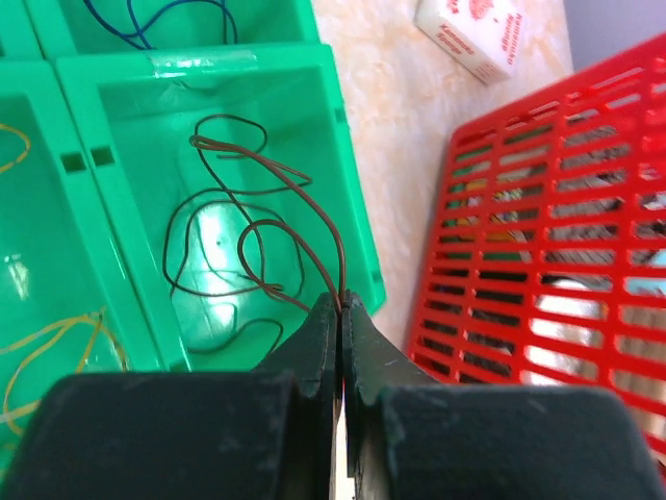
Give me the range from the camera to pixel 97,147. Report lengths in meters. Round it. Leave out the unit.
0.15
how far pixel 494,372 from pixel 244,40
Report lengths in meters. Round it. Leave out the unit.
0.26
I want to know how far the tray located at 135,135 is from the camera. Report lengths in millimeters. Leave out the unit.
219
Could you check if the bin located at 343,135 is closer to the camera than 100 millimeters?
No.
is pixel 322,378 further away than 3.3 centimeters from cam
Yes.
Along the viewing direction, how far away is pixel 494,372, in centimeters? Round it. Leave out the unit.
26
